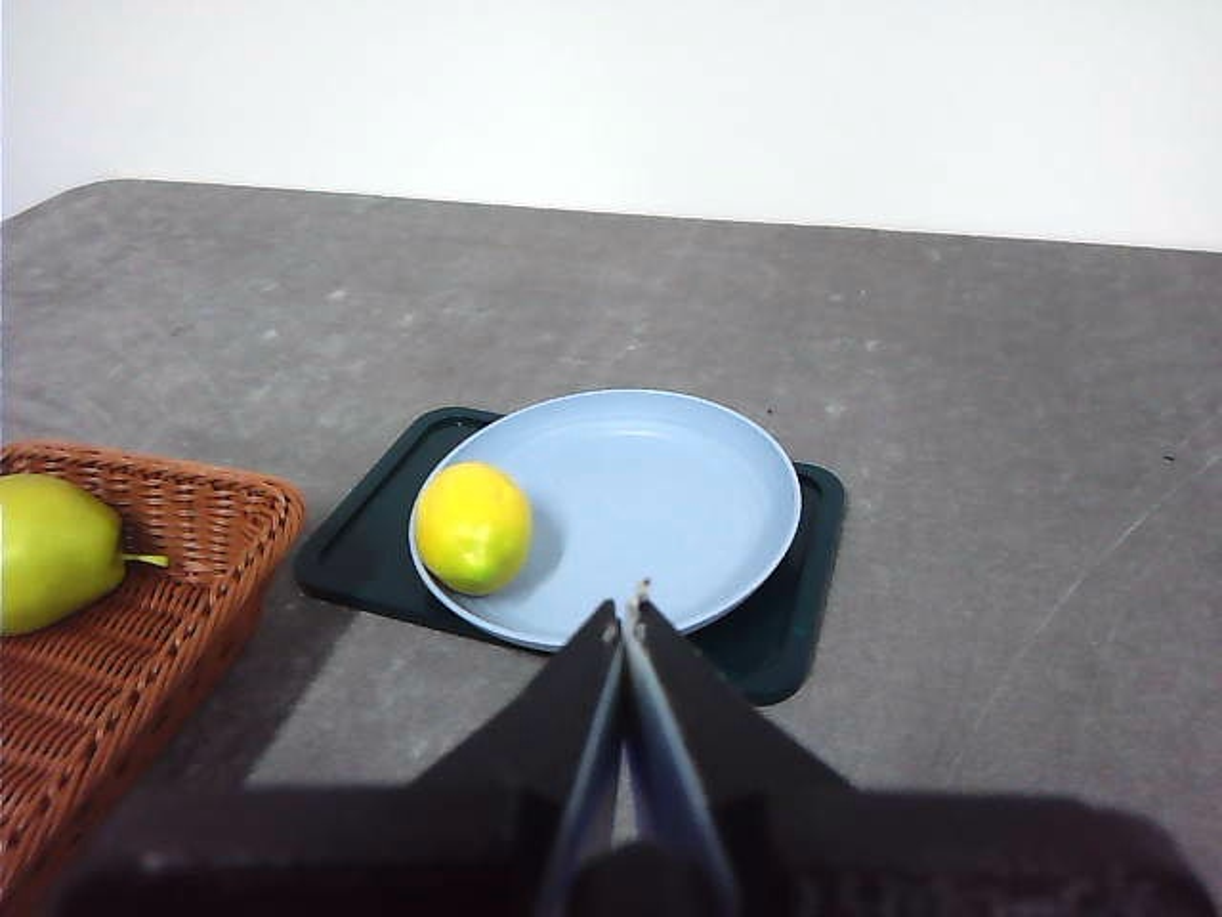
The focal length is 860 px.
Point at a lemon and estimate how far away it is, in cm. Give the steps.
Pixel: (472, 514)
Edges: (429, 483), (518, 572)
Size in the image = √((518 - 429)² + (572 - 483)²) = 126 px
Actual size ≈ 6.1 cm
Distance = focal length × actual size / size in the image = 860 × 6.1 / 126 = 41.6 cm
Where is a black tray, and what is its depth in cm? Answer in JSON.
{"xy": [354, 562], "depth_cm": 45.2}
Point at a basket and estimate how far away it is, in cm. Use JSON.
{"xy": [142, 686], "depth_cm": 32.3}
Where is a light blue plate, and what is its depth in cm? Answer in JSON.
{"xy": [659, 488], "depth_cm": 47.5}
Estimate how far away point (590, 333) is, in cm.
63.6
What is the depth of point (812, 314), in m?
0.64
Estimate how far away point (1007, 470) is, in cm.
49.1
